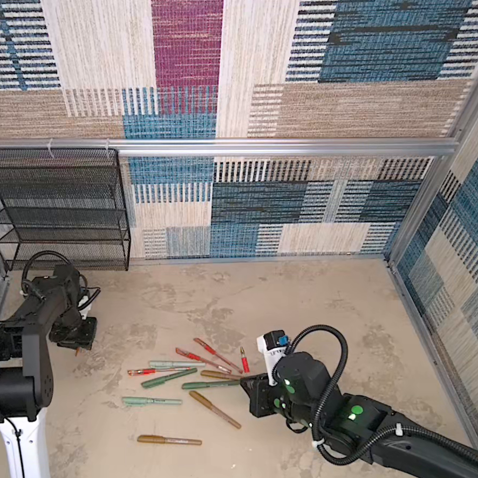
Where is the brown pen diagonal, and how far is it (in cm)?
(210, 405), 92.8 cm
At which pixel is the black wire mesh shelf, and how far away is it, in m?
(43, 208), 1.111 m
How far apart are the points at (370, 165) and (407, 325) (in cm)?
42.7
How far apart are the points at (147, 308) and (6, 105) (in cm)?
58.0
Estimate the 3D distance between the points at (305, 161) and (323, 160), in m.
0.05
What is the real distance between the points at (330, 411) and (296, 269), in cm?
65.8
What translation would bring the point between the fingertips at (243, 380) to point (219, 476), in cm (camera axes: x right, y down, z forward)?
-4.4, 20.3, 3.3
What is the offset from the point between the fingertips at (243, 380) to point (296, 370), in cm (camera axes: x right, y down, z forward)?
4.9, -5.5, -20.8
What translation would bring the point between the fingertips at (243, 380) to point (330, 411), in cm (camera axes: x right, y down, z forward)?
10.2, 0.8, -20.0
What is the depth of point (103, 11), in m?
0.75
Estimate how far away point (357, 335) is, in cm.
105.8
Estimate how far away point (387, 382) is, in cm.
96.9
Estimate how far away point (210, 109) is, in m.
0.91
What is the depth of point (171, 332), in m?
1.07
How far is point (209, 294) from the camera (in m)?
1.16
